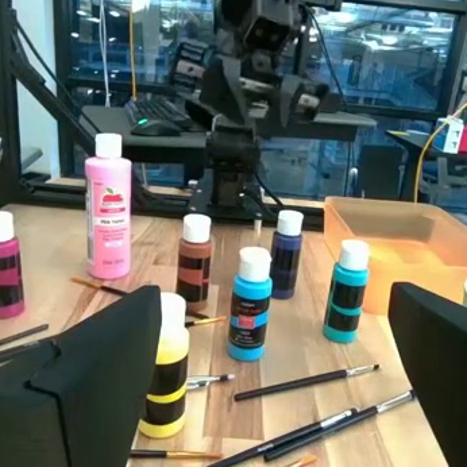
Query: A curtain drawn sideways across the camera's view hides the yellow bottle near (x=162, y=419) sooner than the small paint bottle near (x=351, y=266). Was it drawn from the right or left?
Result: left
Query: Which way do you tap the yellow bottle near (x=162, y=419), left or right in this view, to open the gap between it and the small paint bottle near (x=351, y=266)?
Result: left
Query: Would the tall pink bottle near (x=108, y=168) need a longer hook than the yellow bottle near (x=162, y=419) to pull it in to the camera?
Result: yes
